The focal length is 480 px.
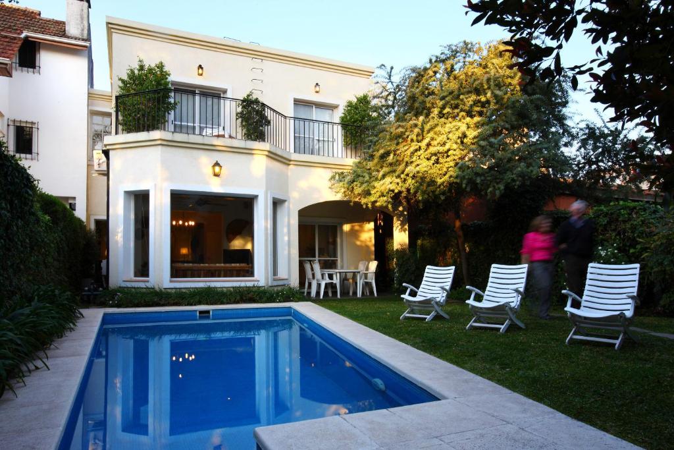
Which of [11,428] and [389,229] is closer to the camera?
[11,428]

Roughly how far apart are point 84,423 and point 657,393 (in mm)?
4449

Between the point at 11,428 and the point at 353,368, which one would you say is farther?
the point at 353,368

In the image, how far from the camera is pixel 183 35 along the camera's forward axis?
12664mm

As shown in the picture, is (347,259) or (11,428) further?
(347,259)

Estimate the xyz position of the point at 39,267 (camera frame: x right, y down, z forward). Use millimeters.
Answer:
(-4492, 647, 7273)

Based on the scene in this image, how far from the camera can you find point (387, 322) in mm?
7473

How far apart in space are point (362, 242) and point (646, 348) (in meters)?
10.2

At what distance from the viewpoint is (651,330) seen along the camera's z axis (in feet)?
21.2

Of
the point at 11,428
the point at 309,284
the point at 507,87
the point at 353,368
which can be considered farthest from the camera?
the point at 309,284

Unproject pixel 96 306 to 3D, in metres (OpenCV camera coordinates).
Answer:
(-5.00, 1.68, 10.00)

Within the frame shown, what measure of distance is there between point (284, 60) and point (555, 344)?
11.2 meters

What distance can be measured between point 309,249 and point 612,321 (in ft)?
34.0

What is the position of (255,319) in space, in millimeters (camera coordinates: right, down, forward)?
(-1558, 1802, 9148)

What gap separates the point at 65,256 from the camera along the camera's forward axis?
31.8 ft

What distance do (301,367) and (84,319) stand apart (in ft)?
14.3

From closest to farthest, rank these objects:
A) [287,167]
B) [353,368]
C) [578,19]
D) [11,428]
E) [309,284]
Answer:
[578,19] < [11,428] < [353,368] < [287,167] < [309,284]

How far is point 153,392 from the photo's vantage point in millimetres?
4758

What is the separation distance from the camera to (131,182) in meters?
10.4

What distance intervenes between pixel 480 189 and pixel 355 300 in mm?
3880

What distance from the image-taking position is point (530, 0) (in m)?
2.04

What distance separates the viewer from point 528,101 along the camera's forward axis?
373 inches

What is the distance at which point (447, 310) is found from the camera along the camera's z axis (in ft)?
29.5
